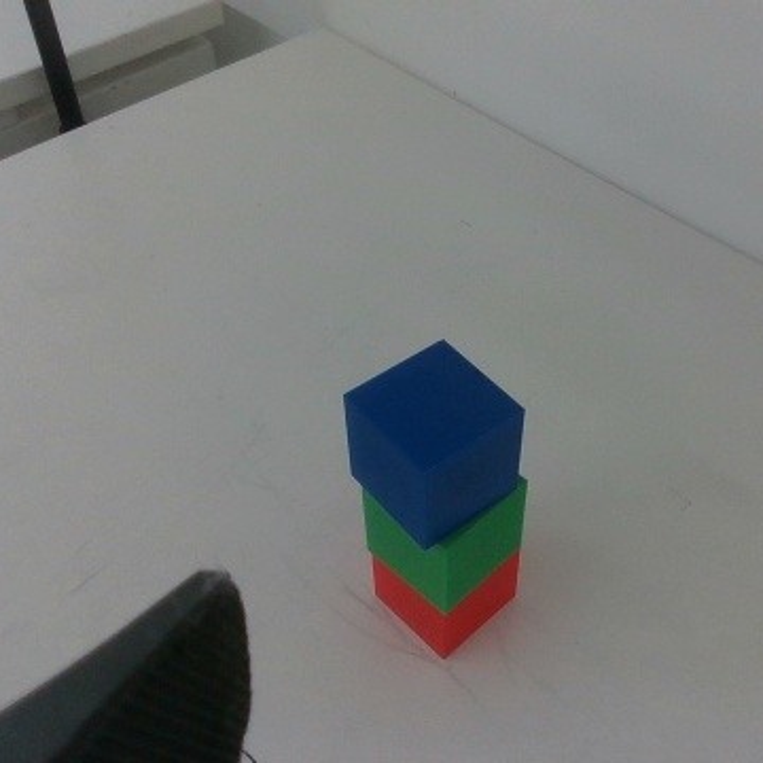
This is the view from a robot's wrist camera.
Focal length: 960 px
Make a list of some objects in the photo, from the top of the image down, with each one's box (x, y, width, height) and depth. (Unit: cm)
- blue cube: [343, 341, 181, 208], 36.5 cm
- green cube: [362, 477, 166, 136], 40.1 cm

